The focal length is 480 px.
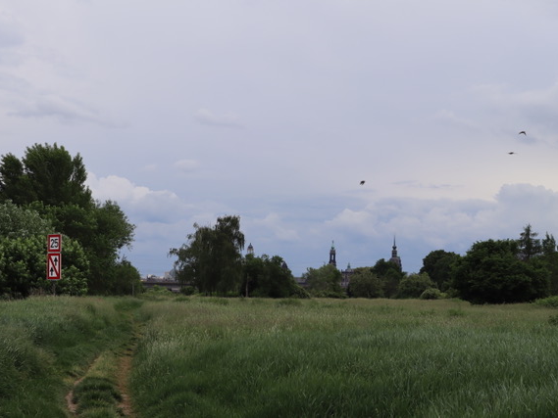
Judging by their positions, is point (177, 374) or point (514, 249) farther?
point (514, 249)

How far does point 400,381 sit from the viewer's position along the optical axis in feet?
23.8

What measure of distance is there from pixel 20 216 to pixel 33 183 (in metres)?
16.8

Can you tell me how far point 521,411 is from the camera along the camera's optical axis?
5202 millimetres

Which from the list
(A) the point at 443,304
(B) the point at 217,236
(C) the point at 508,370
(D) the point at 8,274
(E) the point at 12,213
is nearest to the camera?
(C) the point at 508,370

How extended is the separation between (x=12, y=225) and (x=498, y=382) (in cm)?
4191

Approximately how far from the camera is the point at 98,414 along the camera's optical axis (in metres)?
8.75

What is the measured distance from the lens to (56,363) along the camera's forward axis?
1278 centimetres

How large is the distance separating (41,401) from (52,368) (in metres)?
3.30

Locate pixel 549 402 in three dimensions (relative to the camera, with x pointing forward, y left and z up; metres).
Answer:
(5.33, -2.99, -2.14)

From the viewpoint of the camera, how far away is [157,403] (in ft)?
30.2

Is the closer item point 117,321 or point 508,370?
point 508,370

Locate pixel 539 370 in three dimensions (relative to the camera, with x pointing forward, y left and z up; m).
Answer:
(7.57, -4.09, -2.54)

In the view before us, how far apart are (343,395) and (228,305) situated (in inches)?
1297

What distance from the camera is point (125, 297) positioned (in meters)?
56.8

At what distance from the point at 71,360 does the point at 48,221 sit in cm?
3563

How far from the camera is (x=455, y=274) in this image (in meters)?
51.9

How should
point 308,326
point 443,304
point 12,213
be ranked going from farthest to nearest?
point 443,304
point 12,213
point 308,326

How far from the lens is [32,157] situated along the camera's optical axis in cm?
5516

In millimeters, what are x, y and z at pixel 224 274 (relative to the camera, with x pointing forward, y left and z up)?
(71928, 8187, -9801)

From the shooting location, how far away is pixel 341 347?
34.5 feet

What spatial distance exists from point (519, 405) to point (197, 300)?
165 ft

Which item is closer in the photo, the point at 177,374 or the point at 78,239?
the point at 177,374
